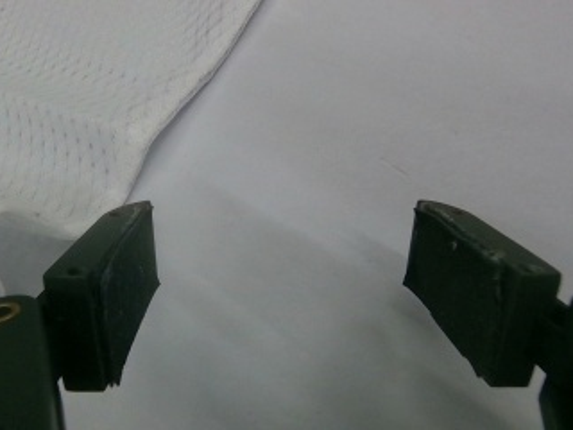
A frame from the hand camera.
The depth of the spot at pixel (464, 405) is 10.3 cm.
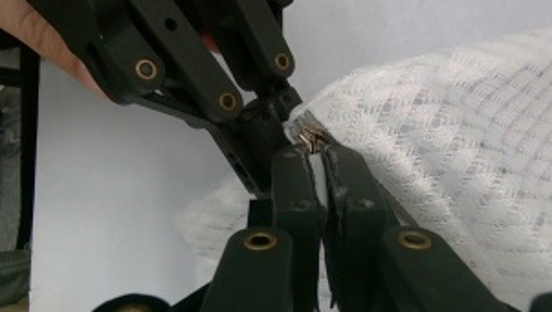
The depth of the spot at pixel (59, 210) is 19.4 cm.
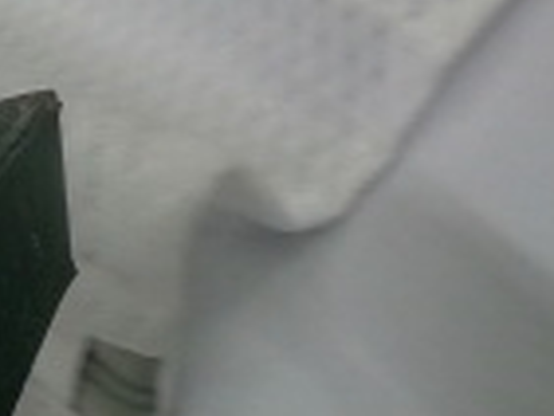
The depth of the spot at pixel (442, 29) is 15.3 cm.
